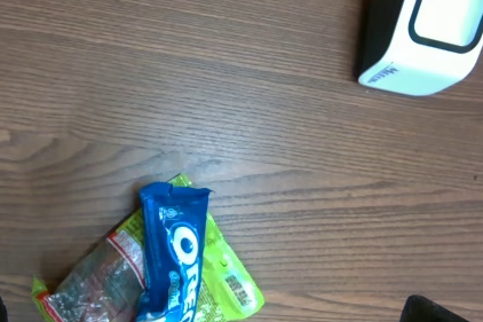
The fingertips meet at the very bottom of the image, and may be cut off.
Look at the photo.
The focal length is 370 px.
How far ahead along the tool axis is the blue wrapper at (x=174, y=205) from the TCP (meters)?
0.18 meters.
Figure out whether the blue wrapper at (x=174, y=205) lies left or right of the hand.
Left.
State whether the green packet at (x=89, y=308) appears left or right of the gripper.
Left.
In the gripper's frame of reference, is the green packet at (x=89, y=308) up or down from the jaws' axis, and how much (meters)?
Down by 0.15 meters.
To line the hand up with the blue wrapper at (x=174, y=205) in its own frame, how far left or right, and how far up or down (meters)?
Left by 0.02 meters, down by 0.07 meters.
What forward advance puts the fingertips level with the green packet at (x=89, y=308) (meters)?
0.15 meters.
